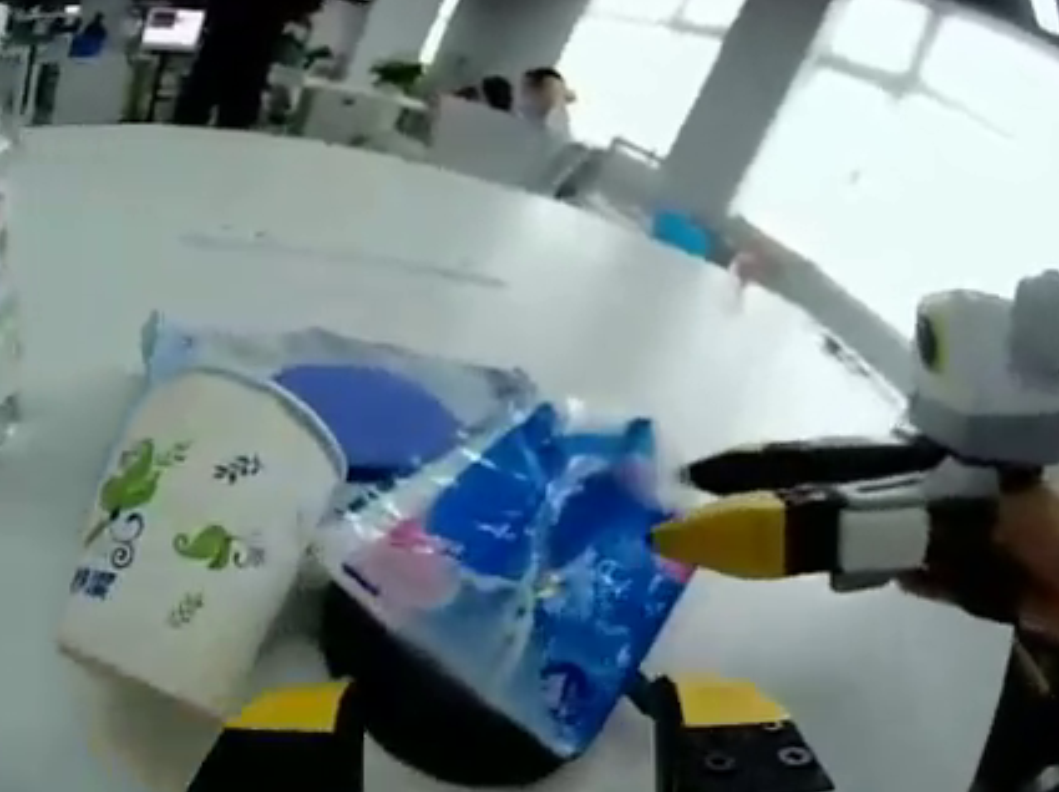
Approaching the paper cup at (x=227, y=469) to sweep it over to the blue plastic pack at (x=566, y=611): come at it from the right or left, in camera terms?
A. left B. right
-> A.
If a card slides sideways across the lens and the paper cup at (x=227, y=469) is still visible after the blue plastic pack at (x=566, y=611) is hidden, which side did the card come from, right or left?
A. left B. right
-> B.
